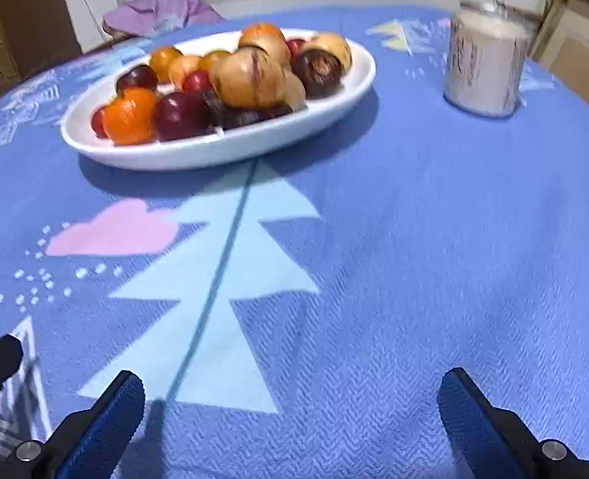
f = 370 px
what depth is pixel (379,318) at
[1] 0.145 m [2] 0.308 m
[1]
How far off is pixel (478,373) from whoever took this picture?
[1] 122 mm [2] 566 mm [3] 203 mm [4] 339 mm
[1]
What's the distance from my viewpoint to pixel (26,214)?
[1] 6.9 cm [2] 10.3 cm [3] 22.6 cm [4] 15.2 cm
[3]
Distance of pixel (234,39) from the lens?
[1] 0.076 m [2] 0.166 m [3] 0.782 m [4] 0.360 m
[4]
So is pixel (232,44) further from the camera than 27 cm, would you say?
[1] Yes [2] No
[1]
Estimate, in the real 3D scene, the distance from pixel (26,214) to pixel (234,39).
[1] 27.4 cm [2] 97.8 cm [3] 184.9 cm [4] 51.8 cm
[1]
